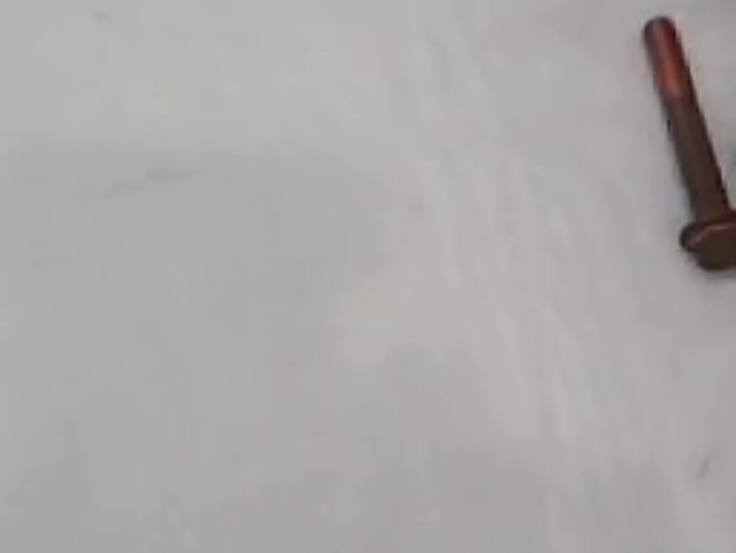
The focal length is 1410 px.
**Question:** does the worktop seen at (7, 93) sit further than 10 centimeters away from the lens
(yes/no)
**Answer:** Yes.

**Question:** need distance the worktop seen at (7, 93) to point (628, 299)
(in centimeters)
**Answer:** 14.7 centimeters.

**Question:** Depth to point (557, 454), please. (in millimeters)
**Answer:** 302 millimeters.

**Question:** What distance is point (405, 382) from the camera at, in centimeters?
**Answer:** 30.6 centimeters.

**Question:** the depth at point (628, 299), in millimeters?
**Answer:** 319 millimeters.

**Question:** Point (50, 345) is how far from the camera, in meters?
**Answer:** 0.303 meters.

